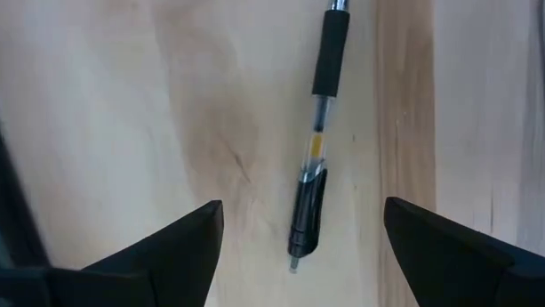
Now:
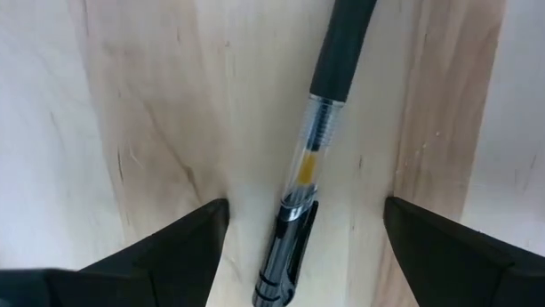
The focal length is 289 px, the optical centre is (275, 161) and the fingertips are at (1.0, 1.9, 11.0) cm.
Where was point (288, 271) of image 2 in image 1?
[311, 223]
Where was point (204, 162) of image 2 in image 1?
[247, 150]
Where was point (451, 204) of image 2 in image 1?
[423, 165]
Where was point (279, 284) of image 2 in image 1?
[306, 232]
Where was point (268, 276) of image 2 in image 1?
[296, 226]
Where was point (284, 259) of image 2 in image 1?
[308, 212]
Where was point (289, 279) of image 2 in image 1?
[313, 229]
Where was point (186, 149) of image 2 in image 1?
[234, 142]
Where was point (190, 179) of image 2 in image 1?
[238, 163]
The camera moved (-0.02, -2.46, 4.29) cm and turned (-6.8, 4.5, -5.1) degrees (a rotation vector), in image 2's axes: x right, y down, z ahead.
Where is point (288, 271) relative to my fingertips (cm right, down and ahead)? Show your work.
In image 1: (311, 223)
Lens distortion: small
Corrected for the turn = (311, 223) rotated by (6.8, -4.5, 5.1) degrees = (284, 189)
Disparity in y = 189 - 271 = -82 px
Pixels from centre = 189 - 161 = 28 px
Depth = (focal length · move down - pixels from centre · move ahead) / disparity = (289 · (-2.46) - 28 · 4.29) / (-82) = (-710.94 - 120.12) / (-82) = -831.06 / (-82) = 10.1 cm
Right of the camera = (x - centre x) · depth / focal length = (288 - 275) · 10.1 / 289 = 0.5 cm
Down from the camera = (y - centre y) · depth / focal length = (271 - 161) · 10.1 / 289 = 3.8 cm
From the fingertips = (right, down, depth) - fingertips = (0.5, 3.8, 10.1) - (1.0, 1.9, 11.0) = (-0.5, 1.9, -0.9) cm
Between the fingers? maybe
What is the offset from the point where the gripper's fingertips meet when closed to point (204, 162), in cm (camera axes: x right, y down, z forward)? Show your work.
In image 1: (247, 150)
Lens distortion: small
Corrected for the turn = (247, 150) rotated by (6.8, -4.5, 5.1) degrees = (226, 112)
Disparity in y = 112 - 162 = -50 px
Pixels from centre = 112 - 161 = -49 px
Depth = (focal length · move down - pixels from centre · move ahead) / disparity = (289 · (-2.46) - (-49) · 4.29) / (-50) = (-710.94 - (-210.21)) / (-50) = -500.73 / (-50) = 10.0 cm
Right of the camera = (x - centre x) · depth / focal length = (204 - 275) · 10.0 / 289 = -2.5 cm
Down from the camera = (y - centre y) · depth / focal length = (162 - 161) · 10.0 / 289 = 0.0 cm
From the fingertips = (right, down, depth) - fingertips = (-2.5, 0.0, 10.0) - (1.0, 1.9, 11.0) = (-3.5, -1.9, -1.0) cm
Between the fingers? no
